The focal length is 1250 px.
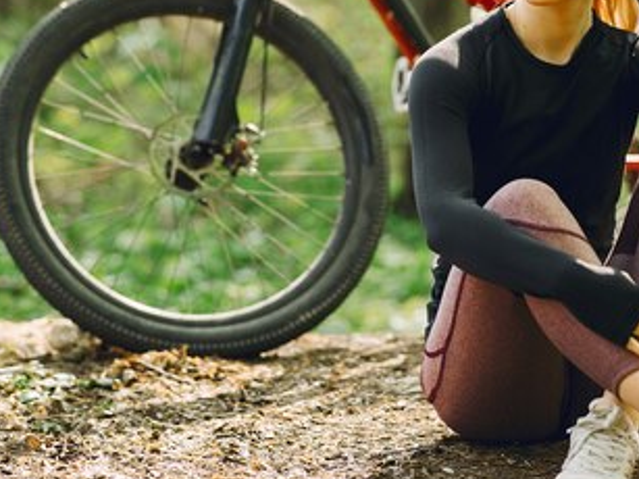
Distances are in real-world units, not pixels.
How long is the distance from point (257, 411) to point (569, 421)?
68cm

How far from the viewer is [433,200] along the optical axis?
7.14 feet

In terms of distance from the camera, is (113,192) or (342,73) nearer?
(342,73)

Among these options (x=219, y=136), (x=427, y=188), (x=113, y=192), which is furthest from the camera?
(x=113, y=192)

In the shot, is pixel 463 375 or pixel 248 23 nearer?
pixel 463 375

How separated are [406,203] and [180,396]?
340 cm

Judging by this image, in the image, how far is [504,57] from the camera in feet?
7.75

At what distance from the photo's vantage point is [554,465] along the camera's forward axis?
2408 millimetres

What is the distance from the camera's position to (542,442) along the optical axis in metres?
2.53

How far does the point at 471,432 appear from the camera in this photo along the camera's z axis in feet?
8.15

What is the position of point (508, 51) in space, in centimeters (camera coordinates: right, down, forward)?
(36, -36, 237)

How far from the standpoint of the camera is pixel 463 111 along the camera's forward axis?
230 centimetres

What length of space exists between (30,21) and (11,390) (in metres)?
6.27

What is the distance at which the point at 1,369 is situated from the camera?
2.95 meters

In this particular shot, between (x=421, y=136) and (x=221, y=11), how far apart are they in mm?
1027

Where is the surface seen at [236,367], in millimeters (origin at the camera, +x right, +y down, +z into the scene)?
(-202, 311, 3086)

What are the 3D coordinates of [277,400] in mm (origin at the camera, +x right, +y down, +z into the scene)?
(-93, 362, 2846)

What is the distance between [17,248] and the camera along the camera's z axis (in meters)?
3.00

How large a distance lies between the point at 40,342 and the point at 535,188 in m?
1.53

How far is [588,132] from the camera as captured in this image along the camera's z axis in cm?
244

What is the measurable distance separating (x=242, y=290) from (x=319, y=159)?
1110 mm

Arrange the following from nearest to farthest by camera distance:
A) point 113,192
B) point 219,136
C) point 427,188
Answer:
1. point 427,188
2. point 219,136
3. point 113,192

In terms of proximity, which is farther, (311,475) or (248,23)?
(248,23)
